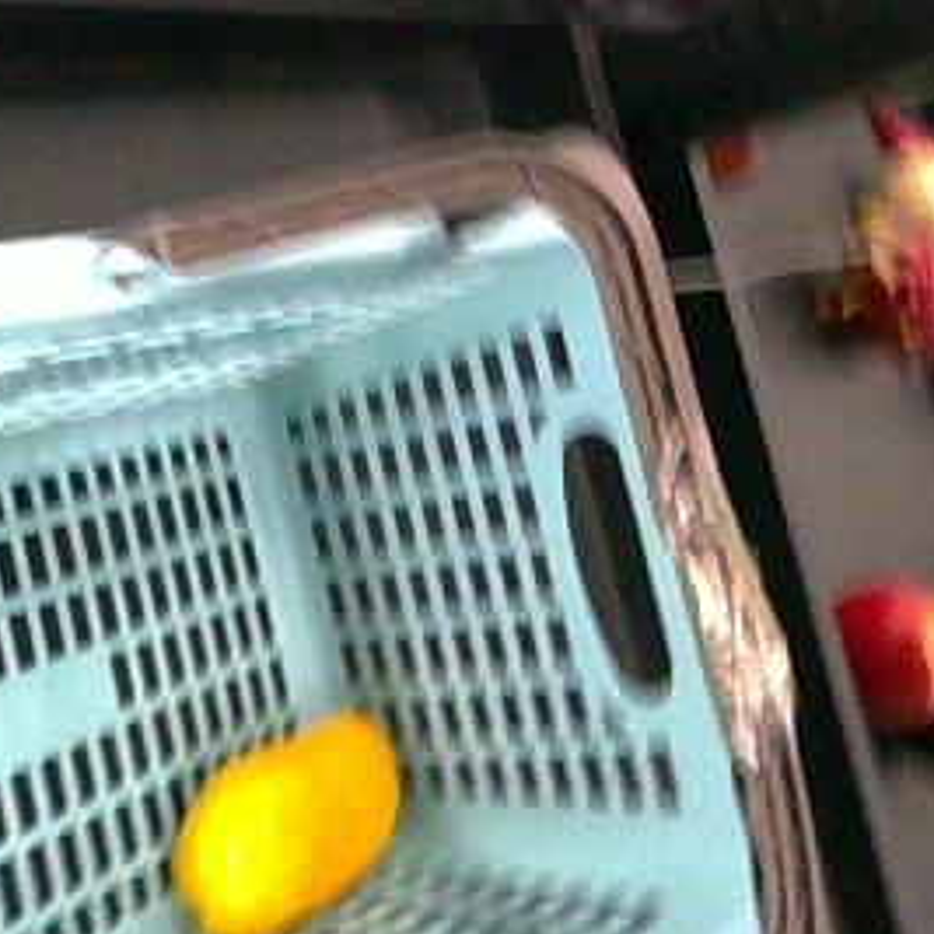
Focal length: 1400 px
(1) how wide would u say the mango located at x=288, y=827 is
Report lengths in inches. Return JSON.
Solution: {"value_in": 2.5}
